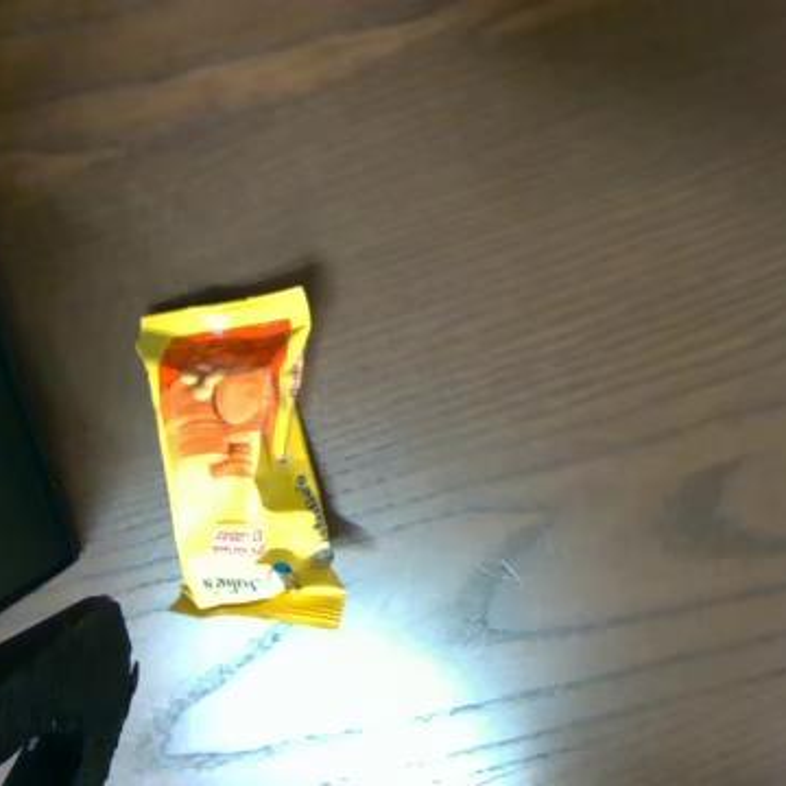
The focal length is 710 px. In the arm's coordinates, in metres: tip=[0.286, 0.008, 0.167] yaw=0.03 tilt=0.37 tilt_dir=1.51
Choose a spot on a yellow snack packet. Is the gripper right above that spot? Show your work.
Yellow snack packet: at (221, 350)
Where the gripper would land: (447, 451)
Gap right in the image ≈ -0.080 m
Gap up in the image ≈ 0.038 m
Image right, in the arm's axes = (cos(yaw), sin(yaw)) = (cos(0.03), sin(0.03)) = (1.000, 0.030)
Image up, in the arm's axes = (-sin(yaw), cos(yaw)) = (-0.030, 1.000)
Move = gap right * image right + gap up * image up = -0.080 * (1.000, 0.030) + 0.038 * (-0.030, 1.000) = (-0.081, 0.036) m
Goal = tip + move = (0.286, 0.008) + (-0.081, 0.036) = (0.205, 0.044) m
Length of the move = sqrt((-0.081)^2 + 0.036^2) = 0.089 m
Lined up (within 0.02 m)? 0.089 >= 0.02, so no
